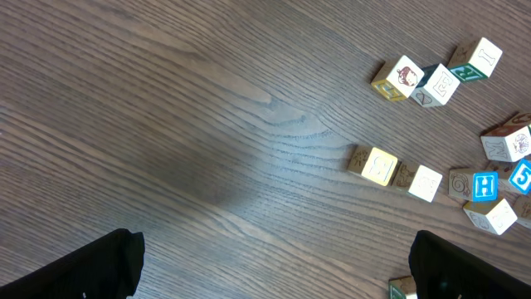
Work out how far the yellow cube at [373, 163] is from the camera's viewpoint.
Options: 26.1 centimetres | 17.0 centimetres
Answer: 26.1 centimetres
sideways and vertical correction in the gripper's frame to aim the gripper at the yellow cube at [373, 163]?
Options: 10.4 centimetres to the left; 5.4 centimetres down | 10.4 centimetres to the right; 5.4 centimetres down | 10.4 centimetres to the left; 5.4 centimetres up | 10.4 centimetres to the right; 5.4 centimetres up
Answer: 10.4 centimetres to the right; 5.4 centimetres down
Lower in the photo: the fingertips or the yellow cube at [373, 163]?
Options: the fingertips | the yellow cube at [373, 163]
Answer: the fingertips
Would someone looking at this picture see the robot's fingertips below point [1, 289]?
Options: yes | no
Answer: no
